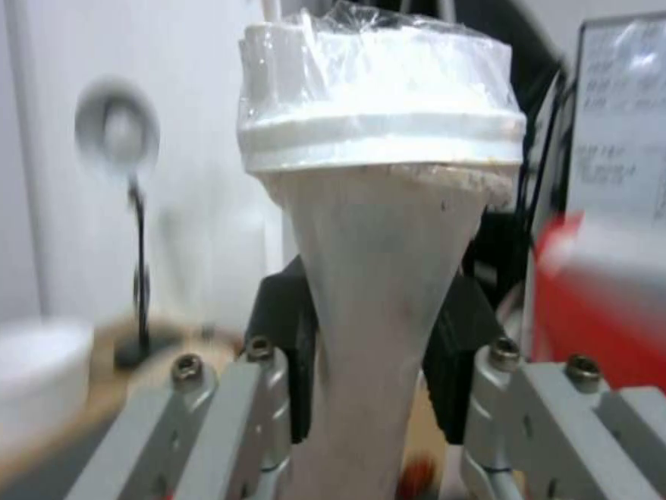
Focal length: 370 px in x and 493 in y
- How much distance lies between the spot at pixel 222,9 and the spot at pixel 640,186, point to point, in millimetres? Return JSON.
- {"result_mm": 2305}
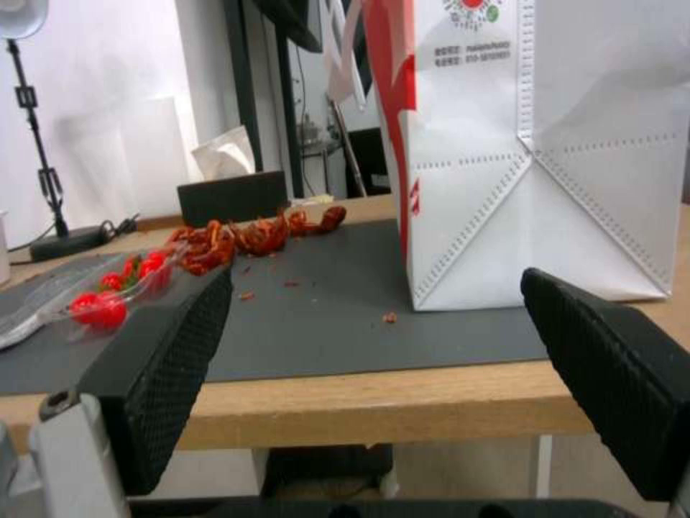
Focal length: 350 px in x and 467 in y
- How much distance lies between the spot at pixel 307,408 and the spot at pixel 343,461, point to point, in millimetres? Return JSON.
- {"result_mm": 1058}
